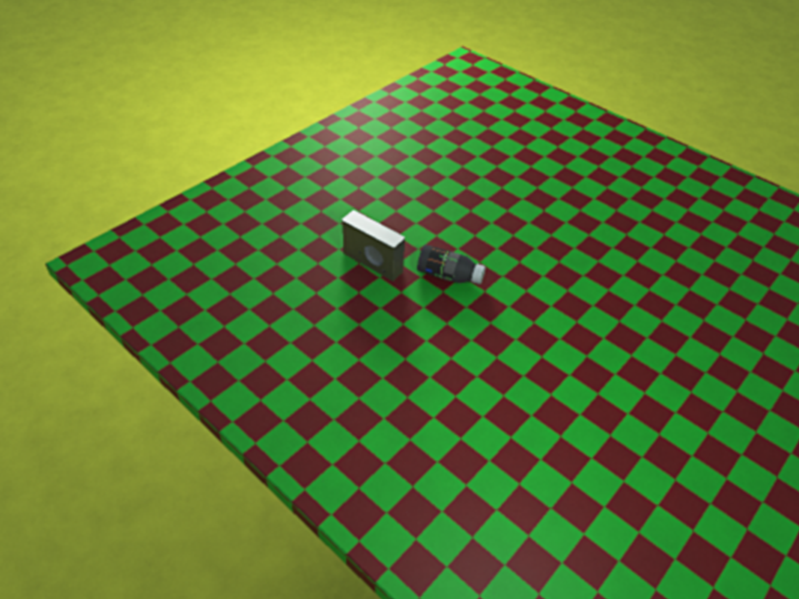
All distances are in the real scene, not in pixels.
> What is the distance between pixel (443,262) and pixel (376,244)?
4in
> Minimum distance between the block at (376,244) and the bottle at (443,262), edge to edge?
1in
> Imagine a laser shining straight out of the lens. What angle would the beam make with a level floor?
47°
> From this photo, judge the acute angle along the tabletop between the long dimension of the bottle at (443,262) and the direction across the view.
21°
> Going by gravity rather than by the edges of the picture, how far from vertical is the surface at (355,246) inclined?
0°
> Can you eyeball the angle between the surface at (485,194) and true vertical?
90°
